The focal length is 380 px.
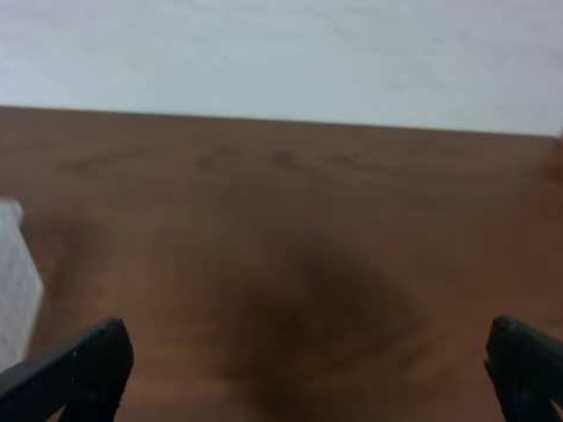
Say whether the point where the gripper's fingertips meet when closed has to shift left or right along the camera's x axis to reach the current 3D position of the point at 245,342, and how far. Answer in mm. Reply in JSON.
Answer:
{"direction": "left", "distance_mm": 34}

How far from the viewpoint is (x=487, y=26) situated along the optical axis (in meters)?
0.448

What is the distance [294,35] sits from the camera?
0.439 m

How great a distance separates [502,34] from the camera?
458 millimetres

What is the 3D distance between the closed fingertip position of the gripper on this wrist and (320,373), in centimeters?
22.9

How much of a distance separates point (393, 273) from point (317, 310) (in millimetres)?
91

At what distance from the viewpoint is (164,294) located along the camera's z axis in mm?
332

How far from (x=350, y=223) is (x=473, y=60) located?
0.927 feet

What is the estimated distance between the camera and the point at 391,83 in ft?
1.627

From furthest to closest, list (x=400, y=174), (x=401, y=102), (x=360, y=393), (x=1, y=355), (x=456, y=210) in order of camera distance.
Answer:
(x=401, y=102) → (x=400, y=174) → (x=456, y=210) → (x=360, y=393) → (x=1, y=355)

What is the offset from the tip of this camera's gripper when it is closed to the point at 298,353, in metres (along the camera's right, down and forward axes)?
(0.009, 0.082, 0.215)

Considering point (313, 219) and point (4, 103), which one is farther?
point (4, 103)

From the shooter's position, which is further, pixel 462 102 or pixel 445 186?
pixel 462 102

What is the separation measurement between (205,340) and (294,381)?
78 mm

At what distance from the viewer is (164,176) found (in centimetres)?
42.8

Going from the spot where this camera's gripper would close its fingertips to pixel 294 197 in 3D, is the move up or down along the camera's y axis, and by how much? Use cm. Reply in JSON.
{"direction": "up", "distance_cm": 5.0}

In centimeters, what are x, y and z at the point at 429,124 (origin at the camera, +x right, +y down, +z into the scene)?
(22.0, -12.8, 55.2)

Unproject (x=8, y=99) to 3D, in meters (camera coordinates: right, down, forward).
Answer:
(-0.323, -0.133, 0.464)

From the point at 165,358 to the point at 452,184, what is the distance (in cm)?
38.9

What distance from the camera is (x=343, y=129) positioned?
530 millimetres

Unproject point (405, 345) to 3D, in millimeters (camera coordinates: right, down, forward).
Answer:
(108, 117, 325)

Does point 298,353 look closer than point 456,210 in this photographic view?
Yes

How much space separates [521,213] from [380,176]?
0.598 ft

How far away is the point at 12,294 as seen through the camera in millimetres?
263

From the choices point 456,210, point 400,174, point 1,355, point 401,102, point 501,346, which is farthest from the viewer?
point 401,102

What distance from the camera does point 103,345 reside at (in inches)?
3.41

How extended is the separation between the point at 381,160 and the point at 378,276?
18.5 cm
